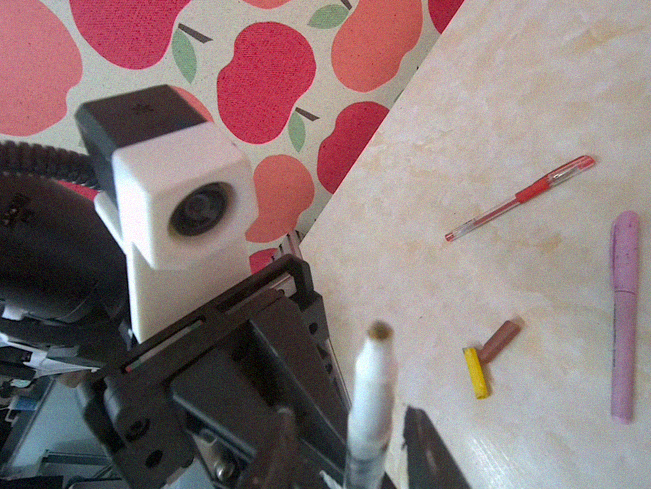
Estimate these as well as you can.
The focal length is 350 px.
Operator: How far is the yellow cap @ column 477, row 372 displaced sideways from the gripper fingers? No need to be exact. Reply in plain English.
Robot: With respect to the gripper tips, the lateral displacement of the yellow cap @ column 477, row 372 is 0.11 meters right.
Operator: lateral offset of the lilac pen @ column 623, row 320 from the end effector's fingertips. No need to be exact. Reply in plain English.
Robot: The TCP must translate sideways to align with the lilac pen @ column 623, row 320, by 0.19 meters right.
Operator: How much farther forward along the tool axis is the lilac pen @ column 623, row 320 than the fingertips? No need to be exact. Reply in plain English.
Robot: The fingertips would draw even with the lilac pen @ column 623, row 320 after a forward move of 0.13 meters.
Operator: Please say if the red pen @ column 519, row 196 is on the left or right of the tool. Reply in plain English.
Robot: The lateral correction needed for the red pen @ column 519, row 196 is to the right.
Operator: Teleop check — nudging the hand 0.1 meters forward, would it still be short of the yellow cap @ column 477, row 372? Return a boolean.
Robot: true
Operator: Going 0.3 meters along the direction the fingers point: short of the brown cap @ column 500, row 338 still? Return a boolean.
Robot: false
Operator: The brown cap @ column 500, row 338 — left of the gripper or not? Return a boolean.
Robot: false
